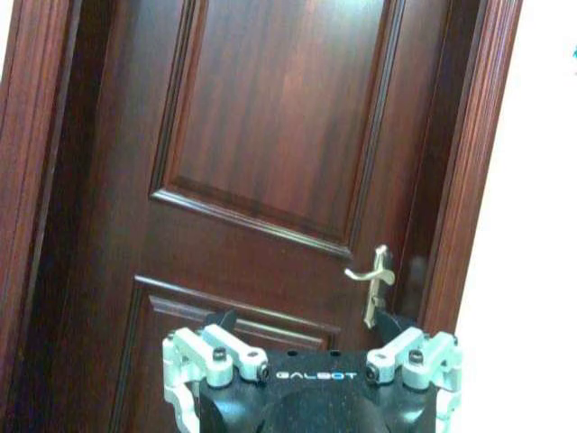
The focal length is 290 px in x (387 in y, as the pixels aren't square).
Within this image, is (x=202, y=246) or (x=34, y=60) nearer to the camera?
(x=34, y=60)

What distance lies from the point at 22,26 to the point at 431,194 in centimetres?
79.9

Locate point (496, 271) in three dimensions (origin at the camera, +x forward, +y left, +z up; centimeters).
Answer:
(66.6, -46.3, -9.3)

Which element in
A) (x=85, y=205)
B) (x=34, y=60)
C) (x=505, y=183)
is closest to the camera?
(x=34, y=60)

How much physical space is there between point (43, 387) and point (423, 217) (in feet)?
2.775

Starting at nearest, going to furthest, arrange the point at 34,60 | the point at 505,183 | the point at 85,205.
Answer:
the point at 34,60 → the point at 85,205 → the point at 505,183

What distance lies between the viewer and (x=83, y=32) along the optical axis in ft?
1.676

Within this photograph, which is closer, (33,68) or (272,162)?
(33,68)

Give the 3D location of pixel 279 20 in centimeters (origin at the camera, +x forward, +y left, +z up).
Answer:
(65.3, 3.0, 32.9)

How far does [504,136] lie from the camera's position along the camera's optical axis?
649 millimetres

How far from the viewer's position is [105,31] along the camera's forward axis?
0.568m

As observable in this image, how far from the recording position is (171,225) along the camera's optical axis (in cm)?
62.8

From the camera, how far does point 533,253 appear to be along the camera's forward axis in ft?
2.230

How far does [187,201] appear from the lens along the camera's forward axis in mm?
630

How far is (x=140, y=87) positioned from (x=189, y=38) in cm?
12.8

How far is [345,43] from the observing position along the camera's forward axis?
2.240 feet

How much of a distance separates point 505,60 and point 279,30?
1.579 feet

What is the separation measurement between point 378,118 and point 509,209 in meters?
0.334

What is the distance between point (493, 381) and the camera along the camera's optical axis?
0.686 meters

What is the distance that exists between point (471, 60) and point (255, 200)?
522 mm

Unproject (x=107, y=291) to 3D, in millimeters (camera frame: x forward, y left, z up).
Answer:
(611, 390, -118)

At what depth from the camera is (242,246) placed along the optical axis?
0.661 m
